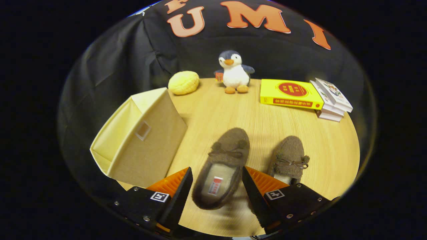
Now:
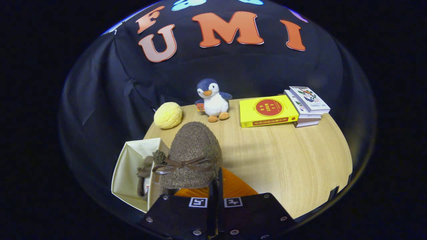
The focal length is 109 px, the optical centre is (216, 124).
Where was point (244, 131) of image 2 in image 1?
[262, 108]
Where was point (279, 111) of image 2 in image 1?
[303, 95]
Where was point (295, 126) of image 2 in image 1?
[318, 115]
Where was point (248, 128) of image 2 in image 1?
[267, 105]
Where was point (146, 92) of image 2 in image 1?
[167, 64]
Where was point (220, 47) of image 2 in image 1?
[247, 30]
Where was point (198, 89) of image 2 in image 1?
[220, 58]
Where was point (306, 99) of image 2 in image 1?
[331, 92]
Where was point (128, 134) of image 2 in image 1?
hidden
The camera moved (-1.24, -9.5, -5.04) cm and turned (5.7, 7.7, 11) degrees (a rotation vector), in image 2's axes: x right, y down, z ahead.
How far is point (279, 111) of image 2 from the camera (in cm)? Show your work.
Same point in image 1: (303, 95)
Lens distortion: too large to triangulate
Estimated depth ≈ 43.1 cm
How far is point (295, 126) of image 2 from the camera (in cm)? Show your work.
Same point in image 1: (318, 115)
Lens distortion: too large to triangulate
Estimated depth ≈ 40.4 cm
